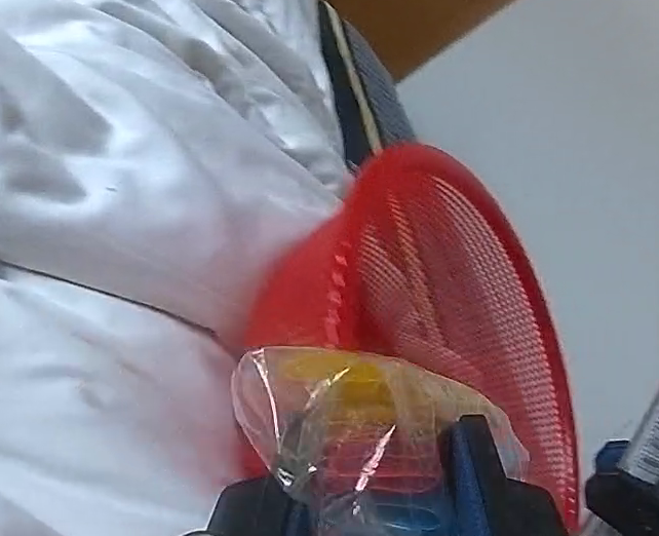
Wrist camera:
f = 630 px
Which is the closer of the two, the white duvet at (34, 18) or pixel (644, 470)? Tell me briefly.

The nearer one is pixel (644, 470).

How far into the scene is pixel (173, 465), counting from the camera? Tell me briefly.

That's 26.8 centimetres.

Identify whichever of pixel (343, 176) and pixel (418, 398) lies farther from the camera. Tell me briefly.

It's pixel (343, 176).

